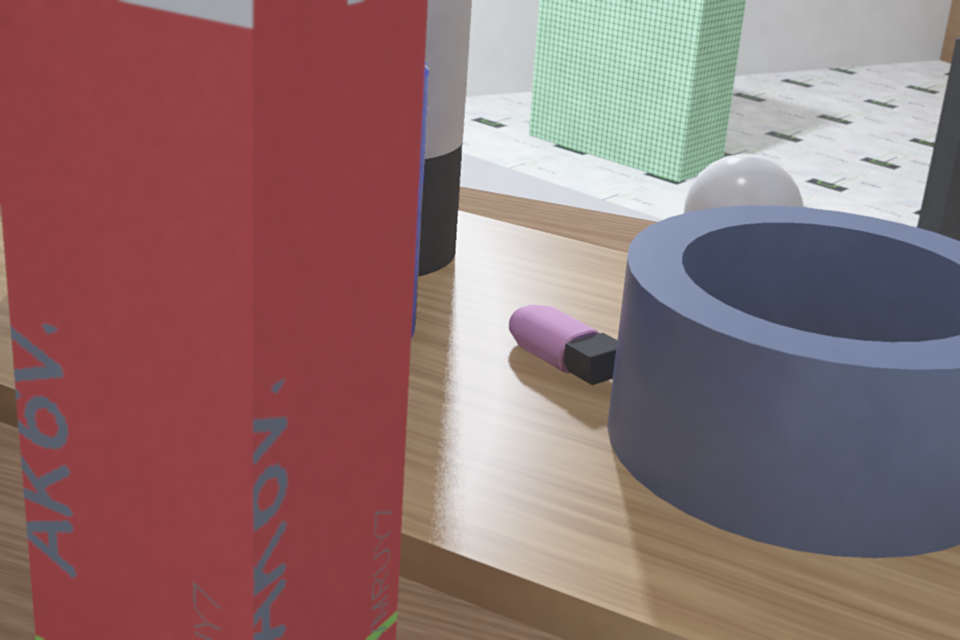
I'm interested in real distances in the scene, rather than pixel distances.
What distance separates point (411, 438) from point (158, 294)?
0.175m

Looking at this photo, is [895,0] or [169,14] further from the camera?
[895,0]

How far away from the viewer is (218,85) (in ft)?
0.536

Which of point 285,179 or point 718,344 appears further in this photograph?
point 718,344

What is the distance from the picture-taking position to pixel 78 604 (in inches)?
8.31

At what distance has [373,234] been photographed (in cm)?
19.3

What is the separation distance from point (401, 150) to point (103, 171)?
0.041m

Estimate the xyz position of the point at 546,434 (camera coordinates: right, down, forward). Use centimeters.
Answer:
(1.7, 3.0, 35.6)

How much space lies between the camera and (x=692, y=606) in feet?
0.958

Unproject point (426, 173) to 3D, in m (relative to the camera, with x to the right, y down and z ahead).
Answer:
(-0.017, -0.046, 0.434)

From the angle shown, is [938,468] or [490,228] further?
[490,228]

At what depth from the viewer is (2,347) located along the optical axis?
1.251 feet

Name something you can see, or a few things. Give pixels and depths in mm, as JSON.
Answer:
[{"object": "plug", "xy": [564, 342], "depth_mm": 384}]

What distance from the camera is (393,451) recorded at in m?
0.215

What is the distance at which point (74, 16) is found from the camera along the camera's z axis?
0.562 ft

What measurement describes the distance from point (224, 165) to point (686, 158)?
9.399ft

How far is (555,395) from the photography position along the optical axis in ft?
1.237

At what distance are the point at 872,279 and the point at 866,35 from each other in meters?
3.946
